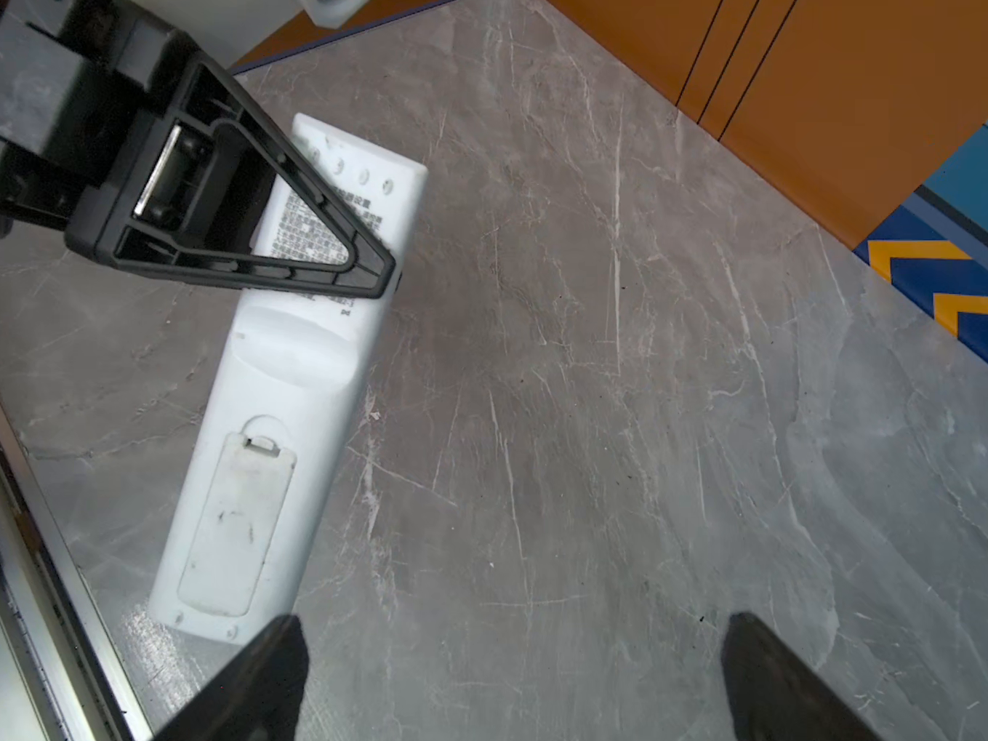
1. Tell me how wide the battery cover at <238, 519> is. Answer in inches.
1.0 inches
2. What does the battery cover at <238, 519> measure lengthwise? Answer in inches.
2.5 inches
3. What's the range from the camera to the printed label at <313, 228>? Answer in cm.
17.1 centimeters
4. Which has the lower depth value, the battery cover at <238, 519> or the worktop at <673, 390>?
the battery cover
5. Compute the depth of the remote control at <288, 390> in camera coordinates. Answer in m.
0.174 meters
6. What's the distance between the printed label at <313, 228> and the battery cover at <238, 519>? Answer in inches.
3.9 inches
